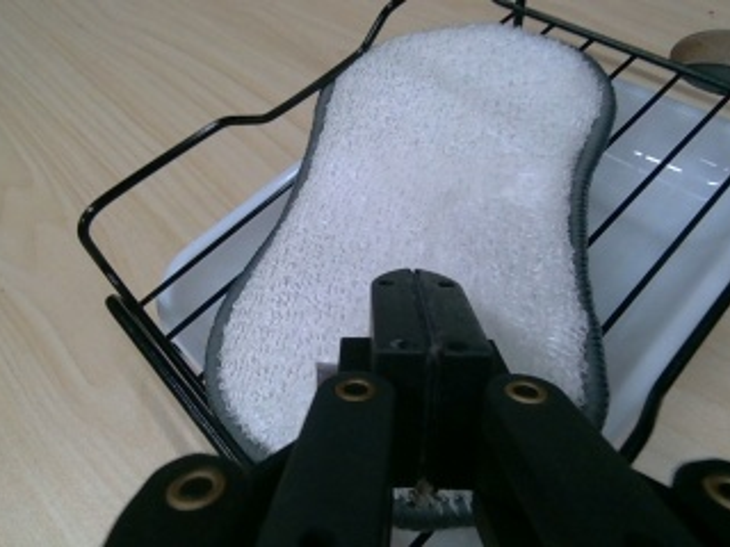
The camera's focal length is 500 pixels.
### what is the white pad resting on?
it's resting on a black wire rack.

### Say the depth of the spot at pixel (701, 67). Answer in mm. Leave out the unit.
224

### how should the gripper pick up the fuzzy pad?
pinch it by its edge

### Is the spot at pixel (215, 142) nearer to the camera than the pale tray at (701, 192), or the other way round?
pale tray at (701, 192)

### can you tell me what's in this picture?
a closed black gripper is in front of a fuzzy white pad with grey trim, which lies on a black wire rack with a pale tray on a light wood surface.

